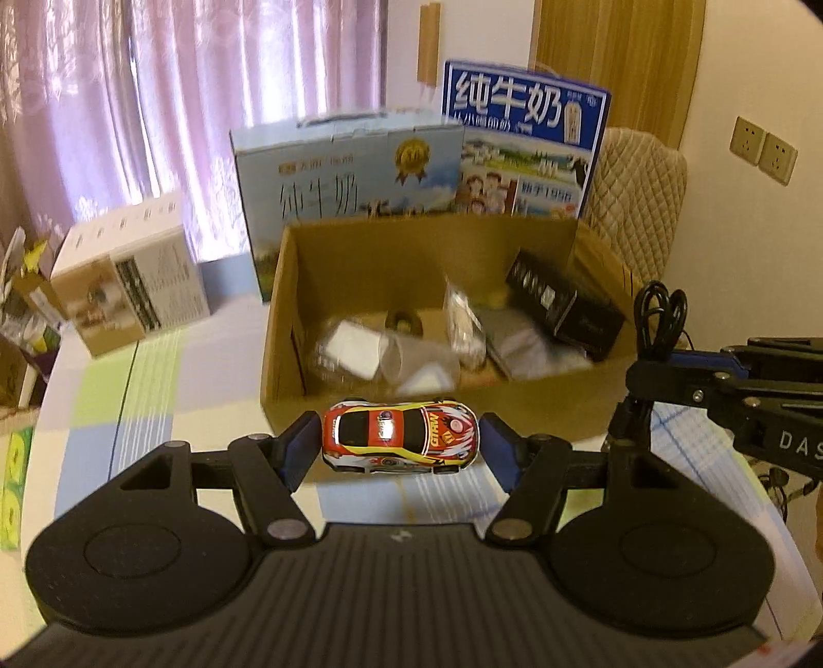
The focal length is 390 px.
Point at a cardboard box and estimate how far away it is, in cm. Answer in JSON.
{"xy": [127, 279], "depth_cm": 34.5}
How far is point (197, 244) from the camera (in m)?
1.290
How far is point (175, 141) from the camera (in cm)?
100.7
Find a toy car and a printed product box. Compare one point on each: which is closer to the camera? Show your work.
Toy car: at (421, 437), depth ≈ 13.0 cm
Printed product box: at (370, 163), depth ≈ 40.0 cm
Compare the depths: 13.0 < 40.0
Answer: toy car
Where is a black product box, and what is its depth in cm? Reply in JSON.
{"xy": [584, 321], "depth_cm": 32.8}
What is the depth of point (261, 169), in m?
0.349
